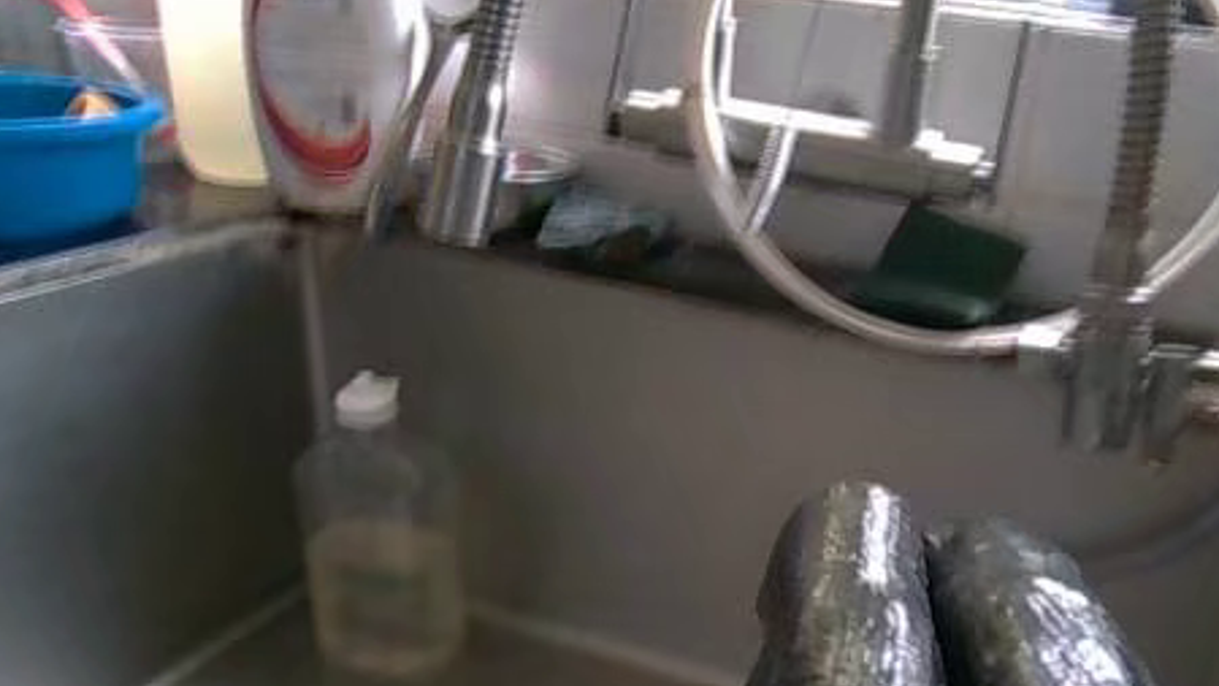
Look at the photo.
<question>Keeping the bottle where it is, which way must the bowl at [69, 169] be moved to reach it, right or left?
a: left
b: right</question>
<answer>b</answer>
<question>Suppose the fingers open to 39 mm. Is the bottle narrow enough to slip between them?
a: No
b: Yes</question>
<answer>a</answer>
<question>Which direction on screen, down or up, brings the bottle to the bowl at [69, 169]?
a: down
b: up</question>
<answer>b</answer>
